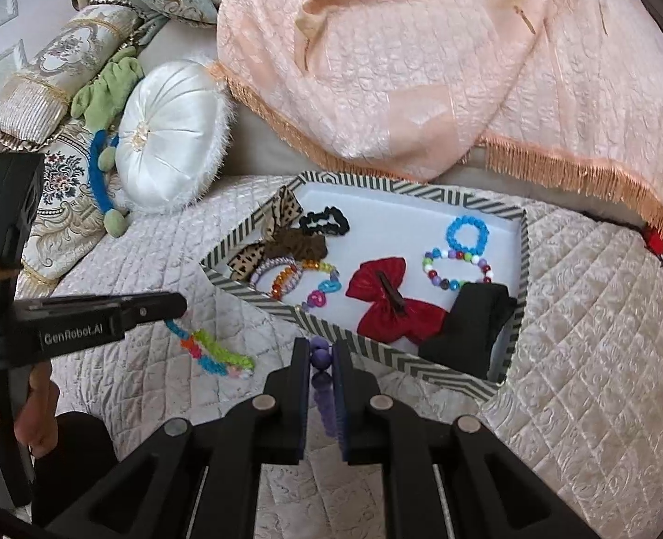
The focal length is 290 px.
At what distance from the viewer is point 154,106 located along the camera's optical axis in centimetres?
44.3

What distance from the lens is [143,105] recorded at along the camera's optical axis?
45.3 cm

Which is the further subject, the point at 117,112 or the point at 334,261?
the point at 117,112

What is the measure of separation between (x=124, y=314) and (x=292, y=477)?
158 millimetres

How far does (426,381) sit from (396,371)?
0.027 metres

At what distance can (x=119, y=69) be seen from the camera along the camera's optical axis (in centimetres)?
51.9

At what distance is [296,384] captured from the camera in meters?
0.086

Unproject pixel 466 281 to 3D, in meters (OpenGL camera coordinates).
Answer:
(0.135, -0.011, -0.262)

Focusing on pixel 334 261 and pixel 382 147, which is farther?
pixel 382 147

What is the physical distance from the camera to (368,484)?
0.154 m

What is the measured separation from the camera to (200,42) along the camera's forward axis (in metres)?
0.449

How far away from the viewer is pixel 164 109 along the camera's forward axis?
43.7cm

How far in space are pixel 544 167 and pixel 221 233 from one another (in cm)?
50.2

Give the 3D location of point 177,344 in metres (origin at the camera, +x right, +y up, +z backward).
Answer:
(-0.169, -0.083, -0.274)

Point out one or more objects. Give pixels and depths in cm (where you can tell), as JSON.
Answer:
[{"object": "red fabric bow", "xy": [385, 302], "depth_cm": 24.8}, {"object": "multicoloured woven loom-band bracelet", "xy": [215, 351]}]

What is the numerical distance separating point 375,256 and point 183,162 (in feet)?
1.355

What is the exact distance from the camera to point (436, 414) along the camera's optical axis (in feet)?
0.605

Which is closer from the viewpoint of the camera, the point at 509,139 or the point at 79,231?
the point at 509,139
